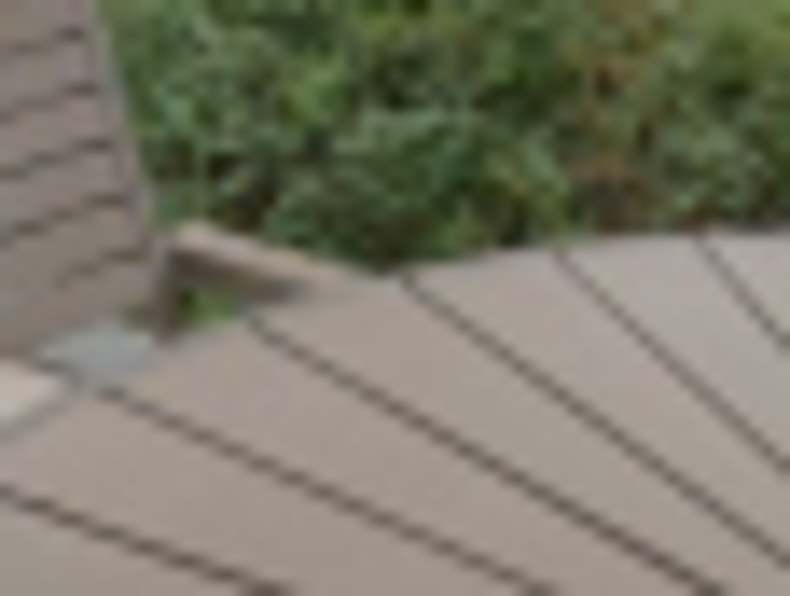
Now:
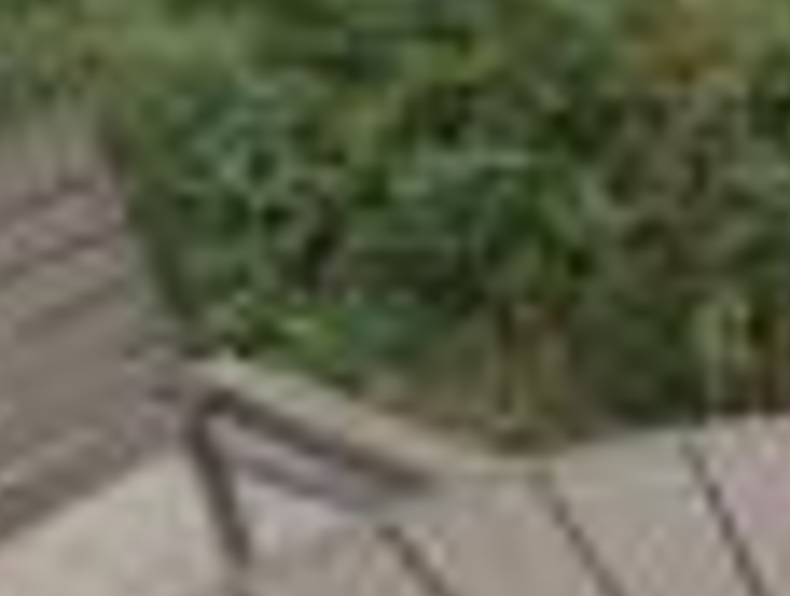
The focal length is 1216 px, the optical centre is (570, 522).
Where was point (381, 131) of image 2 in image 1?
[327, 92]
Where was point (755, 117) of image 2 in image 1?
[704, 92]
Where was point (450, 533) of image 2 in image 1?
[472, 286]
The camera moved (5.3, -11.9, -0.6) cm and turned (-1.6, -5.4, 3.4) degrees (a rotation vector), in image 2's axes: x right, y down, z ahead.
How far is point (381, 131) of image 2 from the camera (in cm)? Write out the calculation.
Match in image 1: (327, 92)
Lens distortion: too large to triangulate
Depth ≈ 219.4 cm
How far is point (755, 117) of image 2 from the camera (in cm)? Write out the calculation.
Match in image 1: (704, 92)
Lens distortion: too large to triangulate
Depth ≈ 178.4 cm
